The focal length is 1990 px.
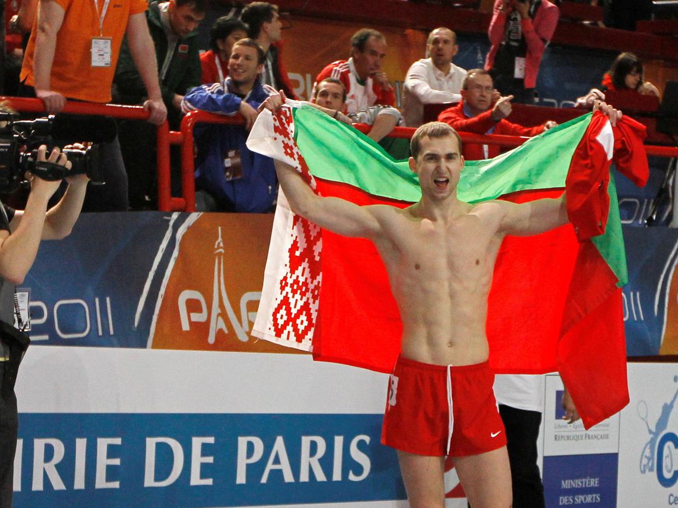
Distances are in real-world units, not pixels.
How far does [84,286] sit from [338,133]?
4.48 feet

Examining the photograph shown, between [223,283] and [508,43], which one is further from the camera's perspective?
[508,43]

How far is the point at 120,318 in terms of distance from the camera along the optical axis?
364 inches

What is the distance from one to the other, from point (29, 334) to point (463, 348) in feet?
7.29

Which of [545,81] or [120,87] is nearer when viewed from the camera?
[120,87]

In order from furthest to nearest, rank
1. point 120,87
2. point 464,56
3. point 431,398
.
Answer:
point 464,56 → point 120,87 → point 431,398

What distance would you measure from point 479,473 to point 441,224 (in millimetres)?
1037

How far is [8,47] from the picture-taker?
483 inches

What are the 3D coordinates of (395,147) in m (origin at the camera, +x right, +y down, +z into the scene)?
(0.32, -0.60, 11.21)

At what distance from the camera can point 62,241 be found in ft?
29.6

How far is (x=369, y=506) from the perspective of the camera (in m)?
10.4

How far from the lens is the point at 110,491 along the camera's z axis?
30.0 ft

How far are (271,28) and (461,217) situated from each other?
4481 mm

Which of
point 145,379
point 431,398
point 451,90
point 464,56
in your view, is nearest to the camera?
point 431,398

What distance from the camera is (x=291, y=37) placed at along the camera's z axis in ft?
55.0

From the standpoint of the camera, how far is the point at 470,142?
11325mm

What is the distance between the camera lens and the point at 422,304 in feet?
25.8

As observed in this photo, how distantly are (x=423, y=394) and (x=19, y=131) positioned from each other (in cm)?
186

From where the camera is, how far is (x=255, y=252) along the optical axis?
9.91m

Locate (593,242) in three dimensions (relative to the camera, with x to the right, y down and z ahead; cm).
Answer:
(111, -5, 867)

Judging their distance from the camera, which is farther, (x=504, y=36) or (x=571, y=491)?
(x=504, y=36)

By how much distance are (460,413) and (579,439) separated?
390 centimetres

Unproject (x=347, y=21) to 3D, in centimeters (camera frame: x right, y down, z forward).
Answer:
(7, -205, 1745)
